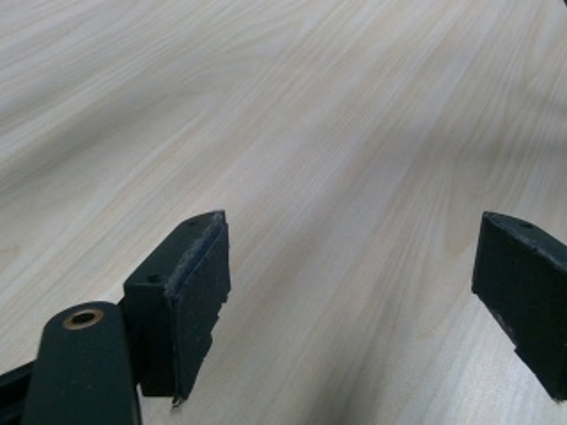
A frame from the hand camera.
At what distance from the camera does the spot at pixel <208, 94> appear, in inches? Approximately 9.6 inches.
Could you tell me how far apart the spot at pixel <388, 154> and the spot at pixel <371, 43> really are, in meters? The distance is about 0.115 meters.
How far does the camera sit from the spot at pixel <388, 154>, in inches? It's 8.1 inches away.
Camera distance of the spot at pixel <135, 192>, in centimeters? About 19.8 centimeters.
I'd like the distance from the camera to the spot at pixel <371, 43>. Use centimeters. The depth is 27.6 centimeters.
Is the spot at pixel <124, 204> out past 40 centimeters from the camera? Nope.
